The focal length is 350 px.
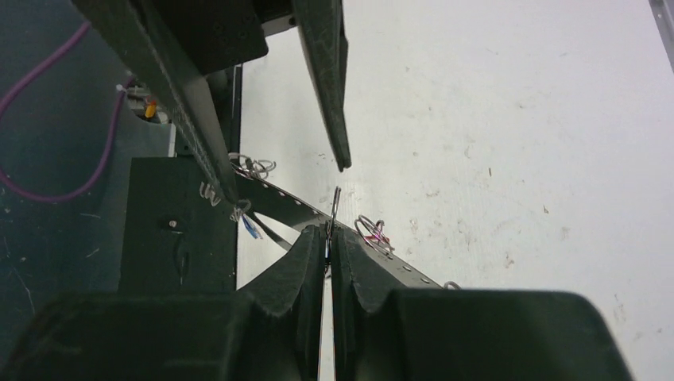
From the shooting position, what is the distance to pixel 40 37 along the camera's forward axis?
0.470 m

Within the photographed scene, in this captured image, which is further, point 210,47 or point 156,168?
point 156,168

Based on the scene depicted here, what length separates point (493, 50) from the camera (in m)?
0.548

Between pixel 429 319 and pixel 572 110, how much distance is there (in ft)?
2.082

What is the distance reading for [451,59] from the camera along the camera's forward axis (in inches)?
21.05

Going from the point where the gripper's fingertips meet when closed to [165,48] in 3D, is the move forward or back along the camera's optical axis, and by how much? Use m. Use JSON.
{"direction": "back", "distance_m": 0.021}

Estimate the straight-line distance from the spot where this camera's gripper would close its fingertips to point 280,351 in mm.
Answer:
95

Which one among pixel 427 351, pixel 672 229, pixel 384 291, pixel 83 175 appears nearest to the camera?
pixel 427 351

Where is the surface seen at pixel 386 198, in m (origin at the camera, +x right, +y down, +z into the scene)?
(0.070, 0.011, 0.462)

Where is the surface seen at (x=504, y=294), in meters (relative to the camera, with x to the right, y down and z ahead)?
(0.017, 0.010, 0.034)

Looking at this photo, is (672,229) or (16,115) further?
(672,229)

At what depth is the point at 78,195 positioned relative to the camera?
420mm

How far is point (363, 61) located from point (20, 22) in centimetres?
48.1

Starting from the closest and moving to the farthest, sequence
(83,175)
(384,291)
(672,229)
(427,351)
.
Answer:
(427,351) < (384,291) < (83,175) < (672,229)

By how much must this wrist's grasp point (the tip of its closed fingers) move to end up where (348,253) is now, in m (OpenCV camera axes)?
(0.007, 0.002, -0.041)

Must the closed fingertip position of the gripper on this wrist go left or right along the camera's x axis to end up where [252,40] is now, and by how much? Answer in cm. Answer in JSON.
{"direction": "left", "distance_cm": 3.8}

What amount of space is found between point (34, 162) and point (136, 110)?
0.135 meters

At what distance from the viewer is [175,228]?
41.7cm

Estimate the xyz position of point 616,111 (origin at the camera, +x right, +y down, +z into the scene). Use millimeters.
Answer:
(449, -125, 543)

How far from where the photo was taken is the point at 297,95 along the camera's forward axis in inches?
19.22

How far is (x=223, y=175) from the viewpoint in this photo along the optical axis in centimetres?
14.6

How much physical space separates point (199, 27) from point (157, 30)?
3.5cm

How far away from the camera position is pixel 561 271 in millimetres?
461

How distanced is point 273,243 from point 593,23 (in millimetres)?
650

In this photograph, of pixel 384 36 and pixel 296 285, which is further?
pixel 384 36

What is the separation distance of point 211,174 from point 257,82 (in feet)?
1.245

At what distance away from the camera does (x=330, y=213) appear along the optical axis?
44.8 centimetres
